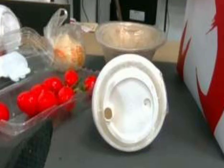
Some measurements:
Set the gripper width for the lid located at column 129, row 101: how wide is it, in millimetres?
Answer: 96 millimetres
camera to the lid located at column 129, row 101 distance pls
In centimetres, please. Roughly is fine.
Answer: 29 centimetres
